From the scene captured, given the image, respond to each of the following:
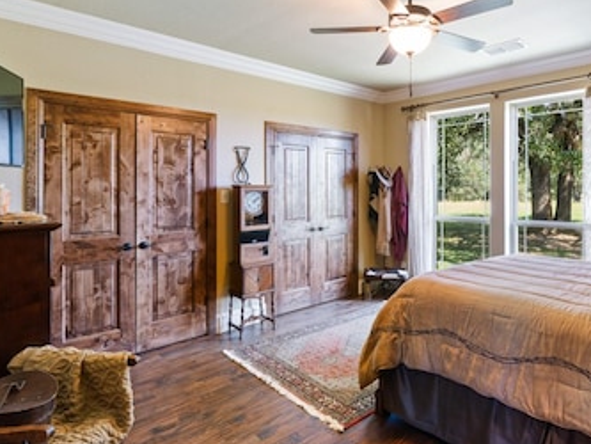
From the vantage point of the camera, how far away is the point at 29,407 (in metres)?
1.61

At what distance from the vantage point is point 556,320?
1797 millimetres

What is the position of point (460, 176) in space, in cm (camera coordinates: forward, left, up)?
(490, -206, 56)

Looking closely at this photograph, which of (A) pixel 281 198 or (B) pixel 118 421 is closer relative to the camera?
(B) pixel 118 421

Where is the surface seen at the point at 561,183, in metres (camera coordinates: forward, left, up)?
(3.92, -2.74, 0.39)

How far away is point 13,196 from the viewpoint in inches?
130

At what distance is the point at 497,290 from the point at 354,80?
3.50 m

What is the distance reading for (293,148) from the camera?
4770mm

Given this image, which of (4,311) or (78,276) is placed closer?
(4,311)

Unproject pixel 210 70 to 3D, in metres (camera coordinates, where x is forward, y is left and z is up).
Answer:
(4.11, 0.77, 1.47)

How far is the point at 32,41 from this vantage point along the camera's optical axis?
330 cm

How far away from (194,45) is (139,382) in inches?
110

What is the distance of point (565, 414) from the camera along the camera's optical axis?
5.53 ft

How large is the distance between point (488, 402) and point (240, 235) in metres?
2.70

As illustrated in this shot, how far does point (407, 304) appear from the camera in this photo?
2.46 m

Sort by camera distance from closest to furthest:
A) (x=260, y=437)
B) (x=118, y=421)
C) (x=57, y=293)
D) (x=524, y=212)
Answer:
(x=118, y=421) → (x=260, y=437) → (x=57, y=293) → (x=524, y=212)

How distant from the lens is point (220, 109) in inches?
166

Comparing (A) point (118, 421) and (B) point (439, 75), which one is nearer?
(A) point (118, 421)

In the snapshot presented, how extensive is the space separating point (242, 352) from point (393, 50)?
272 cm

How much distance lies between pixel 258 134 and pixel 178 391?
249cm

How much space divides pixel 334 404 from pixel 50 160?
270 cm

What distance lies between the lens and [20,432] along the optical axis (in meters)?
1.45

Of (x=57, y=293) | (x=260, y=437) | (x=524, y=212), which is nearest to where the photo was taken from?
(x=260, y=437)
